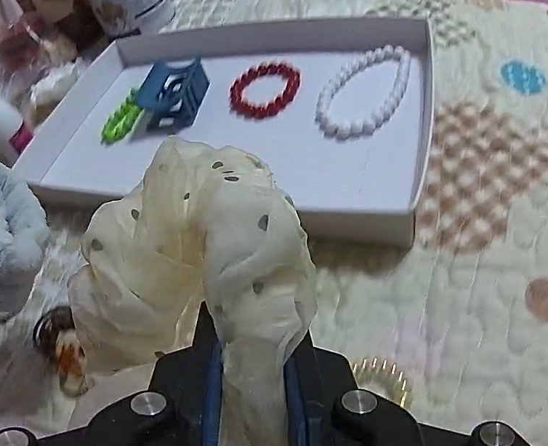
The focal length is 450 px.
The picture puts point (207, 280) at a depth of 108 millimetres.
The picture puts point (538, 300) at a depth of 215 millimetres.
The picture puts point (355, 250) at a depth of 264 millimetres.
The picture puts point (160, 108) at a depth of 357 millimetres.
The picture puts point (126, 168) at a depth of 360 millimetres.
